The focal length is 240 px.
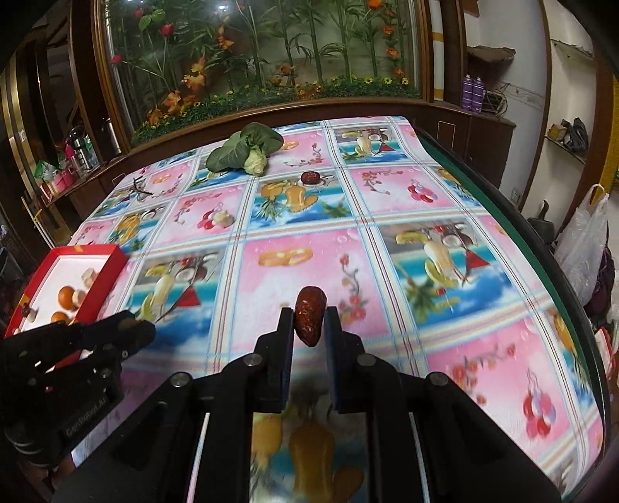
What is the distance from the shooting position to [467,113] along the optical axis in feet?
2.766

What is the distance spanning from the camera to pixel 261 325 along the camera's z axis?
17.6 cm

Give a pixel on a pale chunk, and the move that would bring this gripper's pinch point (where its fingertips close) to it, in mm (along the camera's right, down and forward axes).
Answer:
[223,219], offset (-105, -82, 156)

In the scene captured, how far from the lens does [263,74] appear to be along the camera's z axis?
920 mm

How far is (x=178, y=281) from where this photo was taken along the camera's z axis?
0.219 meters

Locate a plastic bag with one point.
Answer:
(588, 236)

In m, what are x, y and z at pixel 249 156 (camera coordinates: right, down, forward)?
(-0.091, -0.156, 0.346)

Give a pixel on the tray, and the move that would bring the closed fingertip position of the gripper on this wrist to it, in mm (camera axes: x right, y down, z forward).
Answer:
(105, 279), offset (-246, -8, 82)

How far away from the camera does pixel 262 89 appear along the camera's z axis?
0.971 meters

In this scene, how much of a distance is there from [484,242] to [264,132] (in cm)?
35.5

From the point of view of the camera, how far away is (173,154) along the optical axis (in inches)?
42.24

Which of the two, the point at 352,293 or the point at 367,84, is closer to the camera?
the point at 352,293

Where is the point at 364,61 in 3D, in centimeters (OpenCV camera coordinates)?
(29.4, -99.0, 89.4)

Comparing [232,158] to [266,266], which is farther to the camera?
[232,158]

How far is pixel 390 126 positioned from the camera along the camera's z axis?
0.412 meters

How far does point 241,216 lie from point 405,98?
1172 mm

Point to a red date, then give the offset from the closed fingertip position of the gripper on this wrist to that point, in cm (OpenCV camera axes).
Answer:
[310,315], offset (0.1, -0.4, -0.6)

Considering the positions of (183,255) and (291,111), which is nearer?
(183,255)

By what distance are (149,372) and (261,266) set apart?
14.3cm

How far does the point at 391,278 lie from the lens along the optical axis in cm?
19.4

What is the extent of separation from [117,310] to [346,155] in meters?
0.411
